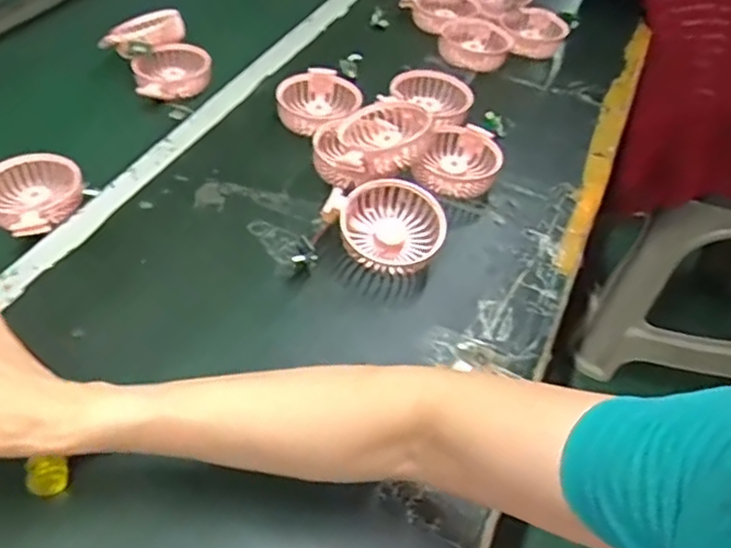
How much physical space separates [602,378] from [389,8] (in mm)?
882

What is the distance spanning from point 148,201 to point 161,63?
26.8 cm

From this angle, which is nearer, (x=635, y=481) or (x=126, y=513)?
(x=635, y=481)

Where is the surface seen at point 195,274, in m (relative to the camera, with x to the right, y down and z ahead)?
(-0.146, 0.000, 0.568)

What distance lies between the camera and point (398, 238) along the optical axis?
0.60m

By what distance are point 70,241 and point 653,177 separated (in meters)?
1.03

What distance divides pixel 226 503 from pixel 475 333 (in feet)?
0.79

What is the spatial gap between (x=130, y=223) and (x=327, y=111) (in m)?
0.25

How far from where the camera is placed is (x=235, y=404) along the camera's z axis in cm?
37.8

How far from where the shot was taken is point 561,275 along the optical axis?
61.8 cm

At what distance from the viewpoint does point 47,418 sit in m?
0.37

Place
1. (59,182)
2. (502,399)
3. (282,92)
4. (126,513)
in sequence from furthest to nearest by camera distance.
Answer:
(282,92), (59,182), (126,513), (502,399)

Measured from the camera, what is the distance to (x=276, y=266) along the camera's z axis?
0.58m

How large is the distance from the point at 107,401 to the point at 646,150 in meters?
1.05

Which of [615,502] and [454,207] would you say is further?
[454,207]

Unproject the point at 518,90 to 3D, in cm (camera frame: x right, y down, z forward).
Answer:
(19.1, -22.9, 85.1)

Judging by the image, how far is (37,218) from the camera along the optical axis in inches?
23.34

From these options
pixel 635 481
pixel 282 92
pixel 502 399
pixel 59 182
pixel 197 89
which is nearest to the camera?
pixel 635 481

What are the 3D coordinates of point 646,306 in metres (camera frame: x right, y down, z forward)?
(0.528, 0.061, 1.297)

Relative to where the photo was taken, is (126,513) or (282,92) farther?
(282,92)

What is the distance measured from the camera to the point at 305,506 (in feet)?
1.44

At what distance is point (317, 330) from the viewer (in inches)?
21.80

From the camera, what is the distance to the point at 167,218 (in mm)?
593
